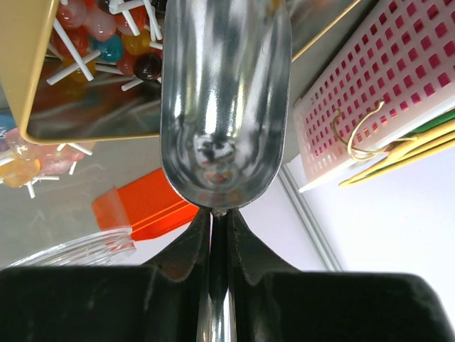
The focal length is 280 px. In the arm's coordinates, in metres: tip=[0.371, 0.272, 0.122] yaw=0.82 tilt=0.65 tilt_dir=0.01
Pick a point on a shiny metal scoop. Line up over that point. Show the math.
Shiny metal scoop: at (226, 64)
Where the gripper would land: (143, 59)
Offset right in the image ≈ 0.027 m
Offset up in the image ≈ 0.050 m
Image right, in the arm's axes = (cos(yaw), sin(yaw)) = (cos(0.82), sin(0.82)) = (0.682, 0.731)
Image up, in the arm's axes = (-sin(yaw), cos(yaw)) = (-0.731, 0.682)
Move = offset right × image right + offset up × image up = 0.027 × (0.682, 0.731) + 0.050 × (-0.731, 0.682) = (-0.018, 0.054) m
Target = tip + move = (0.371, 0.272) + (-0.018, 0.054) = (0.353, 0.326) m
Length of the move = √((-0.018)² + 0.054²) = 0.057 m
Lined up before moving (within 0.02 m)? 0.057 ≥ 0.02, so no
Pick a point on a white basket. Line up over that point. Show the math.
White basket: at (397, 60)
Where the gripper would land: (143, 59)
Offset right in the image ≈ 0.164 m
Offset up in the image ≈ -0.023 m
Image right, in the arm's axes = (cos(yaw), sin(yaw)) = (cos(0.82), sin(0.82)) = (0.682, 0.731)
Image up, in the arm's axes = (-sin(yaw), cos(yaw)) = (-0.731, 0.682)
Move = offset right × image right + offset up × image up = 0.164 × (0.682, 0.731) + (-0.023) × (-0.731, 0.682) = (0.129, 0.104) m
Target = tip + move = (0.371, 0.272) + (0.129, 0.104) = (0.500, 0.376) m
Length of the move = √(0.129² + 0.104²) = 0.166 m
Lined up before moving (within 0.02 m)? 0.166 ≥ 0.02, so no
